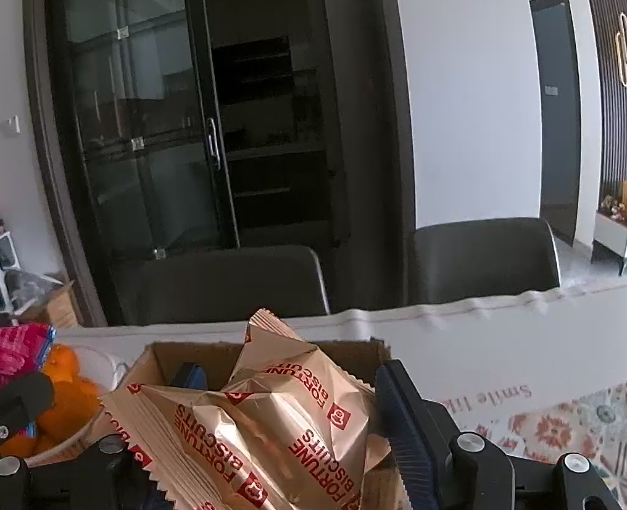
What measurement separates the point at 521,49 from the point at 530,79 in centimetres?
13.2

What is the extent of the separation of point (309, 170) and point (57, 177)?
2.211m

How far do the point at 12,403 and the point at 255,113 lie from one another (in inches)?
137.69

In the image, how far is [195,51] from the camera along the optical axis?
1308 millimetres

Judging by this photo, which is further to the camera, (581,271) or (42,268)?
(581,271)

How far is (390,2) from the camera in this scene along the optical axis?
3.813ft

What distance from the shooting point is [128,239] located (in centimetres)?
160.5

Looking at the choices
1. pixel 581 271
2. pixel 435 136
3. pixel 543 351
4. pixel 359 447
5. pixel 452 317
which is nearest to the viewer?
pixel 359 447

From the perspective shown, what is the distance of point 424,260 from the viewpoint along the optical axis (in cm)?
72.6

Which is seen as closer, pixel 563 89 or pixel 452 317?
pixel 452 317

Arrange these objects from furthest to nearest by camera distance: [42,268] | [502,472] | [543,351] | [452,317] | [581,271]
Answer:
[581,271] → [42,268] → [452,317] → [543,351] → [502,472]

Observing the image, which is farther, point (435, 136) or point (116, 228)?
point (116, 228)

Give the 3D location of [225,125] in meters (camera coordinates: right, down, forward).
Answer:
(-0.799, -1.209, 3.319)

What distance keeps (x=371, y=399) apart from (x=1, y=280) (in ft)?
6.303

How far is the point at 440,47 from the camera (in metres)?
1.222

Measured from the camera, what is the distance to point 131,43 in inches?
50.43

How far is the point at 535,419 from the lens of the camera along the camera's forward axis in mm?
380

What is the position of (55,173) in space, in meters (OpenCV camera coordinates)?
(-1.136, -0.379, 1.384)

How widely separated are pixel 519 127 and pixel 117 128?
1673 millimetres

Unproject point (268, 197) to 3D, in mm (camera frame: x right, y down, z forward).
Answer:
(-393, -507, 3337)

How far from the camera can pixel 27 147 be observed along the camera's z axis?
4.305 ft

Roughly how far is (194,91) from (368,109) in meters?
0.724

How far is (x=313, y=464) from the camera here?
86mm
